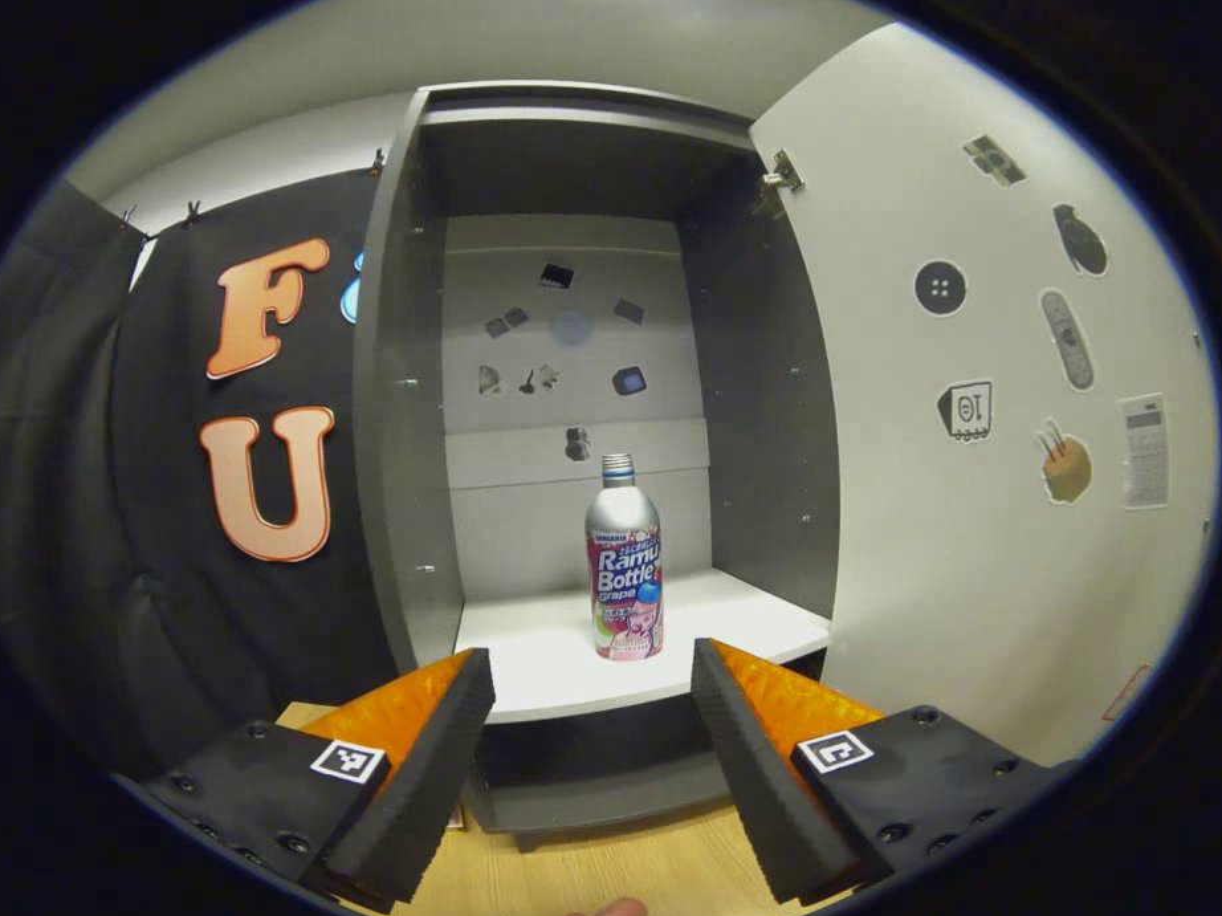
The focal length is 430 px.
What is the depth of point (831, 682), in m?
0.30
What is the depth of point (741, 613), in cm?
41.8
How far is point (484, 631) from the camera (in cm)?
42.3
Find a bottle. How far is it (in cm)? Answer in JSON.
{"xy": [622, 522], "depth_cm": 32.5}
